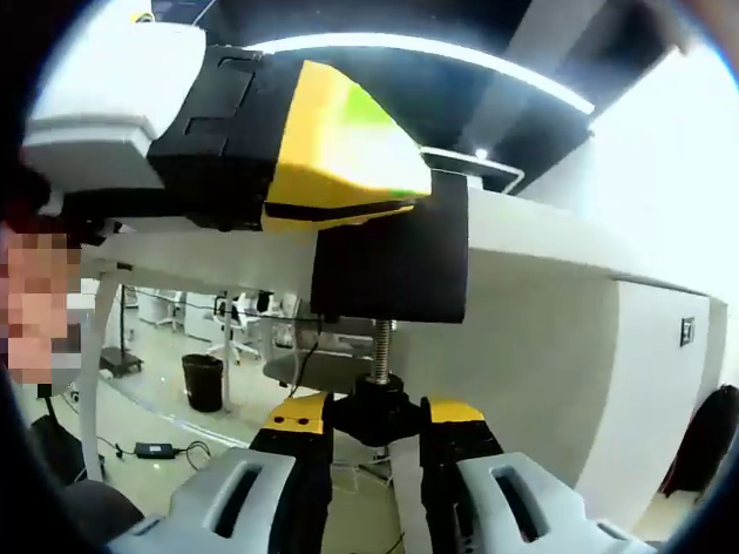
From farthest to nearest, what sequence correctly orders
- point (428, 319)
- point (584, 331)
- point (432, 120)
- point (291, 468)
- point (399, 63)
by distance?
point (432, 120) → point (399, 63) → point (584, 331) → point (428, 319) → point (291, 468)

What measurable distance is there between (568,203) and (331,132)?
3176mm

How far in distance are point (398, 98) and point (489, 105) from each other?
105.4 cm

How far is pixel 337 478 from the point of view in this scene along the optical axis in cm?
72.1

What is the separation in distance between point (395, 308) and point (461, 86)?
288.6 cm

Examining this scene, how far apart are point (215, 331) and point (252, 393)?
1.310 meters

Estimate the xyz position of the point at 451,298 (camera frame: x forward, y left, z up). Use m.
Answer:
(0.074, -0.025, -0.007)

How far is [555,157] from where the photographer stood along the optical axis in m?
2.254

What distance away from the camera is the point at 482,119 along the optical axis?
2321 millimetres

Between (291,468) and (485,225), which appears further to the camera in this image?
(485,225)

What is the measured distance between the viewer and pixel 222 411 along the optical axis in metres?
1.097

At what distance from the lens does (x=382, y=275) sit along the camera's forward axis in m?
0.074

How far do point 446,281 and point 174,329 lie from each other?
3.713m

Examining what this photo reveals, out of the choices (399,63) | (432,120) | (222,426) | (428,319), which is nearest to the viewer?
(428,319)

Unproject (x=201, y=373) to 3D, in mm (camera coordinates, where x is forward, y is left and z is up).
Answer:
(1057, 931, -528)

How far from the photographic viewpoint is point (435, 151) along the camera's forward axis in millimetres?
2942

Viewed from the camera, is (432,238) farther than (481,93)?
No

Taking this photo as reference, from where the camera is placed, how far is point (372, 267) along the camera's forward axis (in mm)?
74

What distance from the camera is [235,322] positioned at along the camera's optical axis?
211.9cm

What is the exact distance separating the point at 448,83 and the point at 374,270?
9.358 ft

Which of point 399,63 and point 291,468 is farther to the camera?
point 399,63

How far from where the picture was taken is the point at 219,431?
0.890 metres

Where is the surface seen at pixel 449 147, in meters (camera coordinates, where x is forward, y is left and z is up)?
(3.003, -1.107, 1.821)
